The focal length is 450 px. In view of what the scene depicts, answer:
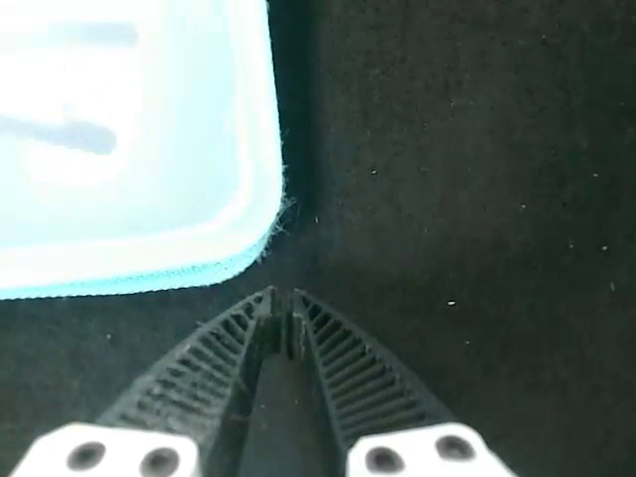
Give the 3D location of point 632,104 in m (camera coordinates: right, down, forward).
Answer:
(0.105, -0.042, 0.147)

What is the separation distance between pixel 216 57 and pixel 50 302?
99 mm

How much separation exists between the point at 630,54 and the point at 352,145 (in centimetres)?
9.6

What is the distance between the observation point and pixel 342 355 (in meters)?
0.11

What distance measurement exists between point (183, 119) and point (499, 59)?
107mm

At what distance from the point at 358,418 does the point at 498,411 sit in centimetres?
8.0

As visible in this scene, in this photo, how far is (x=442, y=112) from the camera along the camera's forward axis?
0.15 m

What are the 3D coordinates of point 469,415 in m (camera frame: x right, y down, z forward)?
(0.051, 0.059, 0.146)

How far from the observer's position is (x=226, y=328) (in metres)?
0.11

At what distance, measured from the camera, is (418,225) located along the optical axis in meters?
0.15

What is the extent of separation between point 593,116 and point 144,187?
149mm

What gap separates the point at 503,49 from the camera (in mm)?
150

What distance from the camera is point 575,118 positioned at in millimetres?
148

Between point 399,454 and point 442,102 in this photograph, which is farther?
point 442,102

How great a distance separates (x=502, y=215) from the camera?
14.7cm

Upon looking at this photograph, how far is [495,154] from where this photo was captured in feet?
0.49

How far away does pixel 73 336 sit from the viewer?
14.8 cm

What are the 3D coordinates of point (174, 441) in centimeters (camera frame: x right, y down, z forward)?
(-2.3, 3.5, 7.7)

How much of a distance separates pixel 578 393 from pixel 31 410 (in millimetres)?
180

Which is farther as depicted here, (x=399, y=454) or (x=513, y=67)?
(x=513, y=67)
